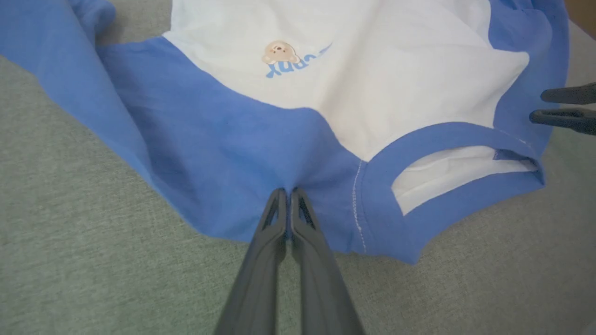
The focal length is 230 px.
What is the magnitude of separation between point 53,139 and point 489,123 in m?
0.297

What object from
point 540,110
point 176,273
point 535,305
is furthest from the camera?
point 540,110

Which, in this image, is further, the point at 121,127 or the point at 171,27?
the point at 171,27

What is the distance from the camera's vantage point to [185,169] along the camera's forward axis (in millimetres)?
133

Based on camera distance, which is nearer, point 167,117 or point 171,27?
point 167,117

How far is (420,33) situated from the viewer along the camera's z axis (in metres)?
0.211

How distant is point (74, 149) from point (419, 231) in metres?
0.207

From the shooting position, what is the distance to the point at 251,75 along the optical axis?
0.538 feet

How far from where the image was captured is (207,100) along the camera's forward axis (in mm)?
151

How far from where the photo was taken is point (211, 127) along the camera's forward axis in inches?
5.67

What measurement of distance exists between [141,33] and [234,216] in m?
0.174

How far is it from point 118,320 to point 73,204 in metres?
0.063

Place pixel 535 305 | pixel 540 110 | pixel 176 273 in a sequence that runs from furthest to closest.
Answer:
pixel 540 110 > pixel 535 305 > pixel 176 273

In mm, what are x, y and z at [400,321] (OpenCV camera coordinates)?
(55, 84, 119)

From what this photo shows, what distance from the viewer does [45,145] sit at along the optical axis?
12.7cm

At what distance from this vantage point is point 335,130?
0.153m

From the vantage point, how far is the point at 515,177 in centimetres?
16.1

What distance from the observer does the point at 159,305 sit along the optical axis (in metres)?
0.106

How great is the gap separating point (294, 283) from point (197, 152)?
92 millimetres

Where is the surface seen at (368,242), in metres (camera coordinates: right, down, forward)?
(0.039, 0.043, 0.125)

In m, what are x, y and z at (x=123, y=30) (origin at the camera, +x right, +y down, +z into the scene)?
(-0.141, -0.108, 0.181)

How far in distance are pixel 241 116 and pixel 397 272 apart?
0.421 ft

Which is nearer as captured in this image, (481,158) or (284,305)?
(284,305)
